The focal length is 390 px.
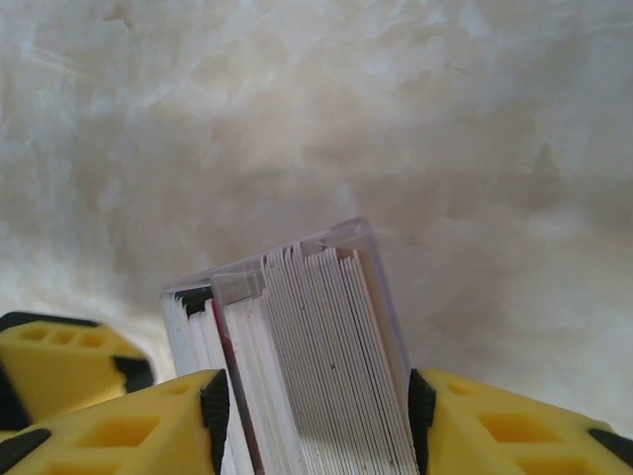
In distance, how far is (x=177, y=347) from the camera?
0.141m

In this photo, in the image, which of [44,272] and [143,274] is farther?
[44,272]

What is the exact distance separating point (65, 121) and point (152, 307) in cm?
14.2

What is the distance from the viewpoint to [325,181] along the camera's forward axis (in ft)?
0.570

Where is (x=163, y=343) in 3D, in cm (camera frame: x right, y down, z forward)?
(-8.9, 6.0, 22.6)

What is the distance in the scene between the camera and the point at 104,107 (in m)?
0.239

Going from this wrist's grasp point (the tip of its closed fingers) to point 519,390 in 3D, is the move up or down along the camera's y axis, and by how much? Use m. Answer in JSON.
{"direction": "down", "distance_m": 0.020}

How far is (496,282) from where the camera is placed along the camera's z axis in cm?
14.5

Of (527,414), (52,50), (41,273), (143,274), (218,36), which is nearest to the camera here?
(527,414)

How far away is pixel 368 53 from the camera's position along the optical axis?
0.162m

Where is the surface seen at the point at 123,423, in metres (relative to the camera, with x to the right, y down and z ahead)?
(-0.035, 0.033, 0.071)

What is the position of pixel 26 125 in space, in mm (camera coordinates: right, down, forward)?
(-211, -85, 280)

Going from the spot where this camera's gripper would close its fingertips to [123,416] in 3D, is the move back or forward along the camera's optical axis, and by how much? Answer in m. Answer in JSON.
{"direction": "back", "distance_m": 0.023}

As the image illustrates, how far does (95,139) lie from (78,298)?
107mm

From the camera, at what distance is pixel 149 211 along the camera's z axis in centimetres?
22.6

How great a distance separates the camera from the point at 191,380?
3.28 inches

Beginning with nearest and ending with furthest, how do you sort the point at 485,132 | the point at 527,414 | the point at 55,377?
the point at 527,414 → the point at 485,132 → the point at 55,377

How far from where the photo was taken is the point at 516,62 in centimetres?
13.8

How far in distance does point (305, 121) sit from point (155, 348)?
0.518 feet

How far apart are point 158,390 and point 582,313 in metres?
0.135

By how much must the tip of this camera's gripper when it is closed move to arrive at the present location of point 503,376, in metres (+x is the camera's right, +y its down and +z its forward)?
(0.070, 0.015, 0.052)

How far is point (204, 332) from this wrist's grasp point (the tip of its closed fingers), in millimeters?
58

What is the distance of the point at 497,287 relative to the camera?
144 mm

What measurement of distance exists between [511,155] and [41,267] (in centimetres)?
30.9

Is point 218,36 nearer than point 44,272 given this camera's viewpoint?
Yes

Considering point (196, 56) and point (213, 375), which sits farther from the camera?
point (196, 56)
